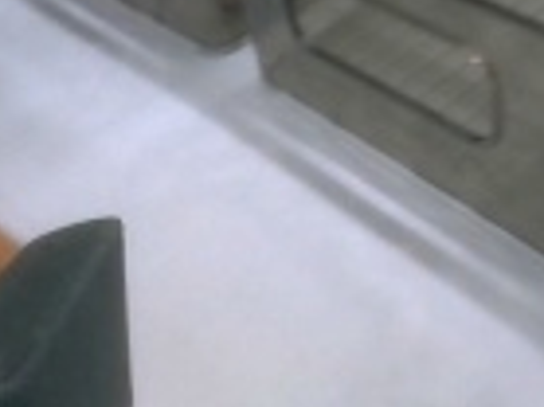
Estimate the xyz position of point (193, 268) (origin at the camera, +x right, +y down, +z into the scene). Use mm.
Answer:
(-23, 20, 258)

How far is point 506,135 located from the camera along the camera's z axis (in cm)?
21.5

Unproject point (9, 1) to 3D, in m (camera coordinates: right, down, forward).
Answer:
(-0.119, -0.092, 0.391)

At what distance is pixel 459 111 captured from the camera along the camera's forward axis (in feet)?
0.924

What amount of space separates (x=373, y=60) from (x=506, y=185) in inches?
3.82

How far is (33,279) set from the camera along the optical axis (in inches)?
3.34

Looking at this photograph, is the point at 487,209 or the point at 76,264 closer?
the point at 76,264

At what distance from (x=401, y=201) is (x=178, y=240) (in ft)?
0.231

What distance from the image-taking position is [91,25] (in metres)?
0.365

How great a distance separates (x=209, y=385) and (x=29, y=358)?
162mm

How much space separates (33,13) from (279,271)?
7.79 inches

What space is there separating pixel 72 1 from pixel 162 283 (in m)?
0.178

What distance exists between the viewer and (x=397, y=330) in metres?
0.229

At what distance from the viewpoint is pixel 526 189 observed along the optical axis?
0.733 feet

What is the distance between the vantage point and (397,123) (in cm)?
25.5

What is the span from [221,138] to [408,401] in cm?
12.3

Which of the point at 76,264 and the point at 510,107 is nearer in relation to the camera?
the point at 76,264

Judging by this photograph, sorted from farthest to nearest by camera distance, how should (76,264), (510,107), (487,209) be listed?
(487,209), (510,107), (76,264)

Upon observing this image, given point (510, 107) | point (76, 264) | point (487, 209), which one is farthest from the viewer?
point (487, 209)

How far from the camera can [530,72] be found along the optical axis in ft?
0.637

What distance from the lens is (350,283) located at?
0.243m

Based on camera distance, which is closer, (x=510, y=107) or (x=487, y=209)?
(x=510, y=107)

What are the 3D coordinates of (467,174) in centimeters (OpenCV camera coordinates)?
(5.6, -0.8, 24.1)
